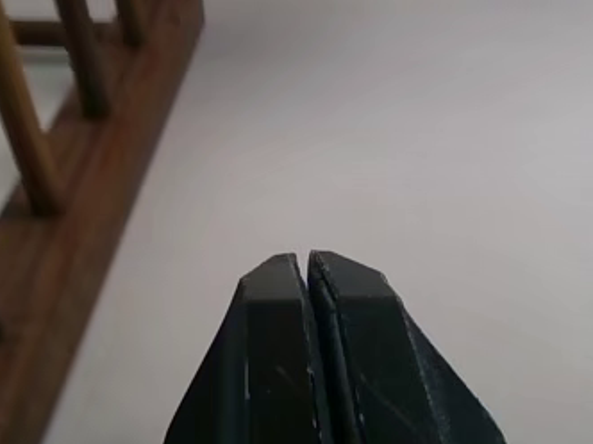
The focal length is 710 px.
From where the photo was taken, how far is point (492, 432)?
0.069 meters

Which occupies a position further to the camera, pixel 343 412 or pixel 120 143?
pixel 120 143

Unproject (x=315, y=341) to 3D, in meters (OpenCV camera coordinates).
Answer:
(0.002, 0.013, 0.077)

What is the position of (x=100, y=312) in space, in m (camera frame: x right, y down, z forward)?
(-0.045, 0.021, 0.161)

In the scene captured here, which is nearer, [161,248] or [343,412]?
[343,412]

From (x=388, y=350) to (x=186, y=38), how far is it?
178mm

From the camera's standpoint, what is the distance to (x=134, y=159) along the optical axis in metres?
0.184

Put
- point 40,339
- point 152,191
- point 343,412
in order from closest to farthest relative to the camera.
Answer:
point 343,412 → point 40,339 → point 152,191

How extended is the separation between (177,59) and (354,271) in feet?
0.496

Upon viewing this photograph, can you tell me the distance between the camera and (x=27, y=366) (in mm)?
131

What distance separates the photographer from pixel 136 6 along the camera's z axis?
0.671 feet

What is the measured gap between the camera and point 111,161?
0.572 feet

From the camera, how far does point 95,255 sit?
16.0 cm

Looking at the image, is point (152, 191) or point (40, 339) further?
point (152, 191)

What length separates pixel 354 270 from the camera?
8.9cm

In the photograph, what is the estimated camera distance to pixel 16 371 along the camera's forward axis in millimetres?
129

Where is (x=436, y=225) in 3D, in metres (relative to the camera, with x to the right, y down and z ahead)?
(0.035, 0.001, 0.180)

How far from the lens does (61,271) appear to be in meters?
0.148

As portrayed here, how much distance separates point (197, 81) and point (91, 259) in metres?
0.088

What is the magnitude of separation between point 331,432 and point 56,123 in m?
0.141

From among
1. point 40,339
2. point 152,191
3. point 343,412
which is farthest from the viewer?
point 152,191
